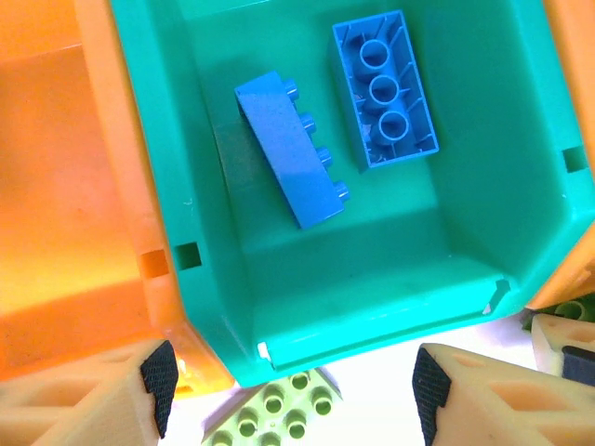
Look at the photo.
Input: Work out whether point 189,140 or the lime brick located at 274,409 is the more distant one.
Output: The lime brick located at 274,409.
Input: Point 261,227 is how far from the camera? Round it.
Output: 18 cm.
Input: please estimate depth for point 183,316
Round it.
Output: 10 cm.
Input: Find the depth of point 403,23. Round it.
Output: 15 cm.
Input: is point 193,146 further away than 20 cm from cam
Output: Nope.
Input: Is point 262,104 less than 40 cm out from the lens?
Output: Yep.
